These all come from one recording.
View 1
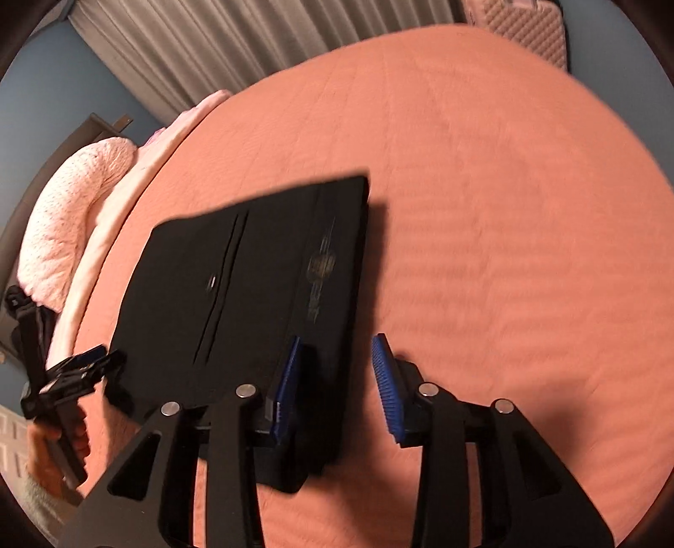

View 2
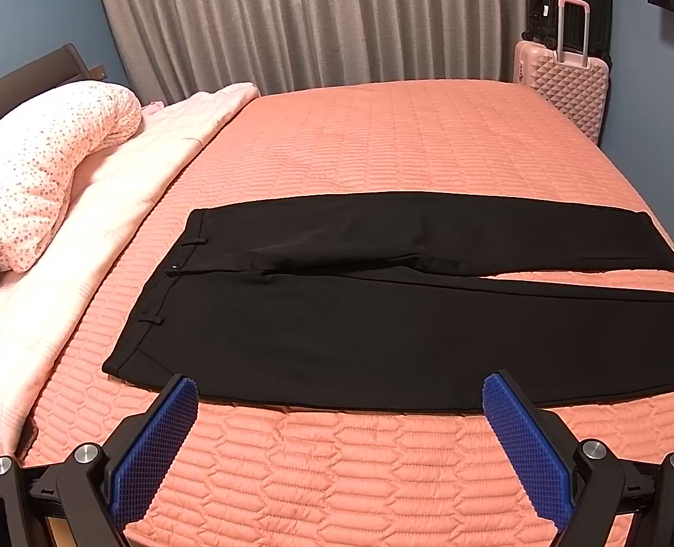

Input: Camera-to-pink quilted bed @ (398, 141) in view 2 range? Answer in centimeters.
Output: 78.1
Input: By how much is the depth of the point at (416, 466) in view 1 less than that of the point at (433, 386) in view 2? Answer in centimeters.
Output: 24.2
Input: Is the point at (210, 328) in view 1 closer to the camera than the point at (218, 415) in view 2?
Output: Yep
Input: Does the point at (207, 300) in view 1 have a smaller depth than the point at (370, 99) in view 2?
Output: Yep
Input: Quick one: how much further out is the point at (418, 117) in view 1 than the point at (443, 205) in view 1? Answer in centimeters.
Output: 7.0
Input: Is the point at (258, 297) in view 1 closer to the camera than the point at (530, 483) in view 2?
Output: Nope
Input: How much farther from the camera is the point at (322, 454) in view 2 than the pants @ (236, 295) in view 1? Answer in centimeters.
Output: 13.9
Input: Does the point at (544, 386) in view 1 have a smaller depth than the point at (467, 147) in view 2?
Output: Yep
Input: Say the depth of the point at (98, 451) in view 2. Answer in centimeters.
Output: 6.4
